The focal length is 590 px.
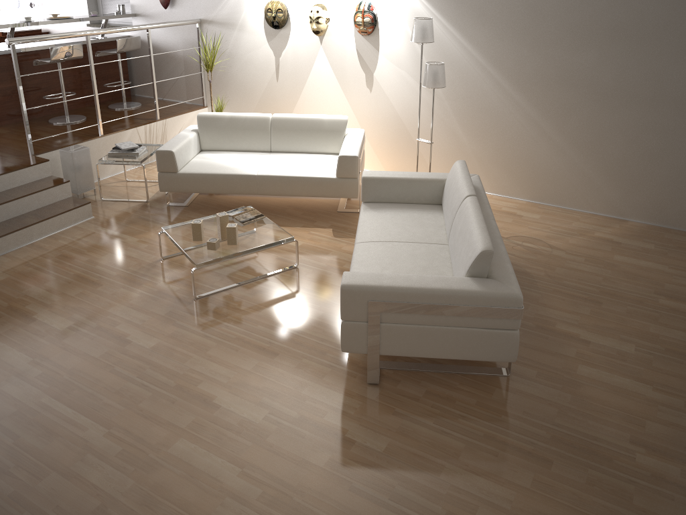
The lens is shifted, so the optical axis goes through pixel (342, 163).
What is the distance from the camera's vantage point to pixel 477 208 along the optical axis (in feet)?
11.2

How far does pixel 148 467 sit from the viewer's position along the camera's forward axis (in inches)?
101

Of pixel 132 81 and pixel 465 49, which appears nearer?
pixel 465 49

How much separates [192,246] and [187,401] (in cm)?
128

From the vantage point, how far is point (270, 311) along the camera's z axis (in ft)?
12.2

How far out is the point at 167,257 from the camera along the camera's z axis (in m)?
4.41

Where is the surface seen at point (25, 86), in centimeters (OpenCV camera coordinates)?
(-353, -85, 652)

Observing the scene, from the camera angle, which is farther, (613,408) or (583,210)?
(583,210)

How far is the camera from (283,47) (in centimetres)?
641

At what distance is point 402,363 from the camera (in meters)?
3.24

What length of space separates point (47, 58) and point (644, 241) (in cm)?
637

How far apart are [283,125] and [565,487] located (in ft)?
12.6

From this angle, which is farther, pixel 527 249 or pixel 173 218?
pixel 173 218

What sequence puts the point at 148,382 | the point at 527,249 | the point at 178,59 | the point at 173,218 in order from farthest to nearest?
1. the point at 178,59
2. the point at 173,218
3. the point at 527,249
4. the point at 148,382

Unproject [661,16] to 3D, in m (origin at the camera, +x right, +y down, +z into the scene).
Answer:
(2.45, -1.13, 4.52)

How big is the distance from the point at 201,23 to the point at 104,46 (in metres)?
1.38

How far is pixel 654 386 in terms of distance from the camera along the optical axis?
10.0ft

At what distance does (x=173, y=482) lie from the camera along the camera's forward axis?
250cm

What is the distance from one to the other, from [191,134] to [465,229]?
124 inches

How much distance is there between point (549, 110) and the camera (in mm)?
5149

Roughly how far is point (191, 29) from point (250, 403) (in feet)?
16.8

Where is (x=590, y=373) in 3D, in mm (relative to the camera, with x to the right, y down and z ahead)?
(1331, 1130, 3154)

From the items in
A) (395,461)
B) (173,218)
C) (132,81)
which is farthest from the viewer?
(132,81)
